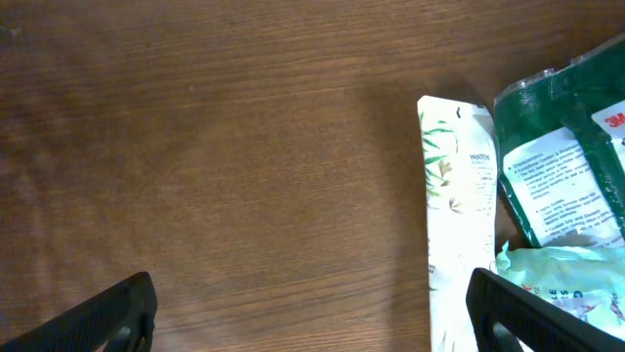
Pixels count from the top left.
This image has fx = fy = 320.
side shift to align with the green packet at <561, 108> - right by 17.6 cm
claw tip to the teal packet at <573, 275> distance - 19.9 cm
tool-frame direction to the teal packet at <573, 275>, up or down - down
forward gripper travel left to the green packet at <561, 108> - 15.0 cm
